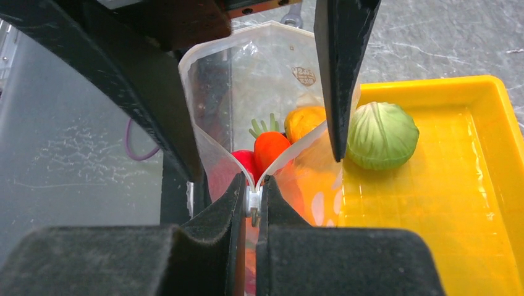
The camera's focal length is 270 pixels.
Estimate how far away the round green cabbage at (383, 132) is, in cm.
37.2
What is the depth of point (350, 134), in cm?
37.7
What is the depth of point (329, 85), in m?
0.114
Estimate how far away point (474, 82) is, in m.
0.378
